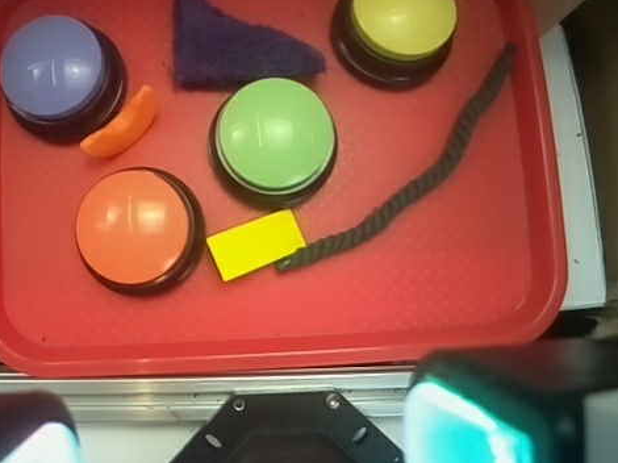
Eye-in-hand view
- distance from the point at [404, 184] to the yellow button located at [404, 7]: 4.7 inches.
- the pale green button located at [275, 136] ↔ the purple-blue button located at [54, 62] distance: 6.0 inches.
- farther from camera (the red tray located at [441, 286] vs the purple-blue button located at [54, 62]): The red tray.
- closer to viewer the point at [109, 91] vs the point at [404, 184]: The point at [109, 91].
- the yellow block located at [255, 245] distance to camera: 11.4 inches.
